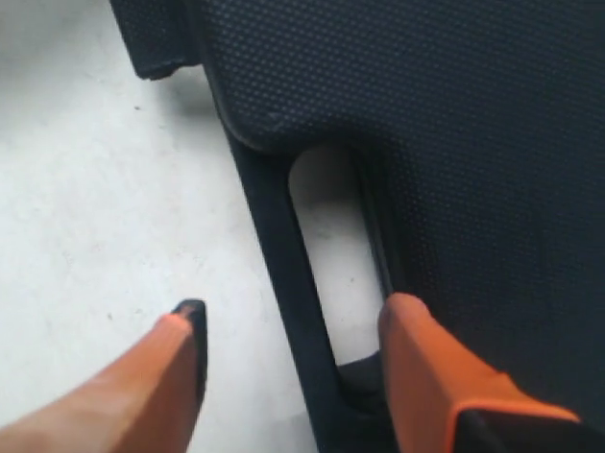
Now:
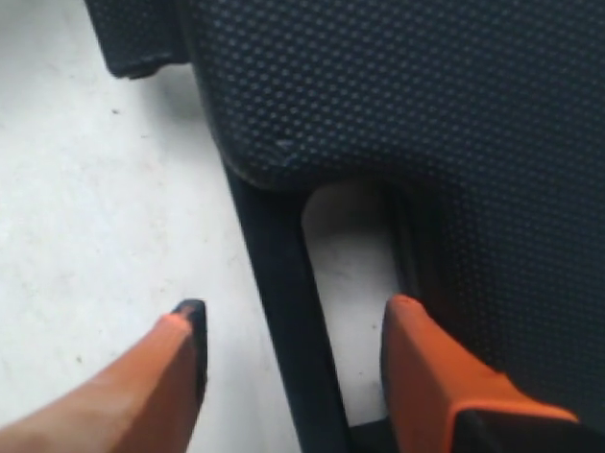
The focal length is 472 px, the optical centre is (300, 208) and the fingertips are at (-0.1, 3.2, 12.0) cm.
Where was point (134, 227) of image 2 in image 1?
[154, 202]
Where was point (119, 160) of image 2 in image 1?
[141, 147]
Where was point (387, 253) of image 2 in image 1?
[358, 216]
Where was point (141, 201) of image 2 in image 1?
[159, 180]
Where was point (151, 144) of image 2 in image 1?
[166, 133]
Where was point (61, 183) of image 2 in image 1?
[94, 168]
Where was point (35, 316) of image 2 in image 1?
[73, 280]
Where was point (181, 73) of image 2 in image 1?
[192, 74]
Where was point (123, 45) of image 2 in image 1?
[146, 53]
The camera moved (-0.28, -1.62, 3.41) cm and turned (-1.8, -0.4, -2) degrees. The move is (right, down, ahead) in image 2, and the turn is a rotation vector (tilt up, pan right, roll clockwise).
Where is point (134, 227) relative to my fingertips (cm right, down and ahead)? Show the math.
In image 1: (154, 202)
Lens distortion: small
Without the rotation = (154, 202) rotated by (1.8, 0.4, 2) degrees = (158, 182)
Disparity in y = 182 - 227 = -45 px
Pixels from centre = 182 - 208 = -26 px
Depth = (focal length * move down - pixels from centre * move ahead) / disparity = (472 * (-1.62) - (-26) * 3.41) / (-45) = (-764.64 - (-88.66)) / (-45) = -675.98 / (-45) = 15.0 cm
Right of the camera = (x - centre x) * depth / focal length = (134 - 300) * 15.0 / 472 = -5.3 cm
Down from the camera = (y - centre y) * depth / focal length = (227 - 208) * 15.0 / 472 = 0.6 cm
Offset = (right, down, depth) - fingertips = (-5.3, 0.6, 15.0) - (-0.1, 3.2, 12.0) = (-5.2, -2.6, 3.0) cm
Is that point where the fingertips would close? no
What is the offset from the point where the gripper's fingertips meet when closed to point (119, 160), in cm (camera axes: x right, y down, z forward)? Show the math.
In image 1: (141, 147)
Lens distortion: small
Without the rotation = (141, 147) rotated by (1.8, 0.4, 2) degrees = (146, 127)
Disparity in y = 127 - 160 = -33 px
Pixels from centre = 127 - 208 = -81 px
Depth = (focal length * move down - pixels from centre * move ahead) / disparity = (472 * (-1.62) - (-81) * 3.41) / (-33) = (-764.64 - (-276.21)) / (-33) = -488.43 / (-33) = 14.8 cm
Right of the camera = (x - centre x) * depth / focal length = (119 - 300) * 14.8 / 472 = -5.7 cm
Down from the camera = (y - centre y) * depth / focal length = (160 - 208) * 14.8 / 472 = -1.5 cm
Offset = (right, down, depth) - fingertips = (-5.7, -1.5, 14.8) - (-0.1, 3.2, 12.0) = (-5.6, -4.7, 2.8) cm
Is that point where the fingertips would close? no
